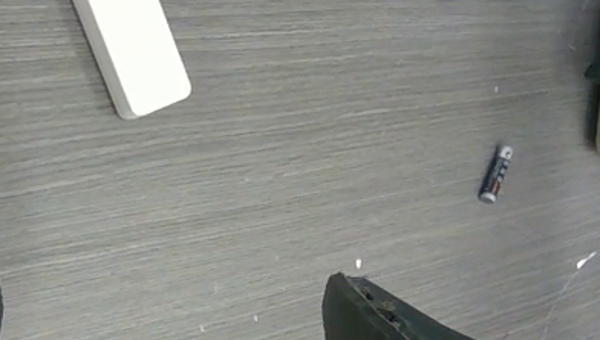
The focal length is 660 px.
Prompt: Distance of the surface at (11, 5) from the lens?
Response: 0.295 metres

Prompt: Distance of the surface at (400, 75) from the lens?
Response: 0.446 metres

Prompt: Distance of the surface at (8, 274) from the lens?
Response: 0.290 metres

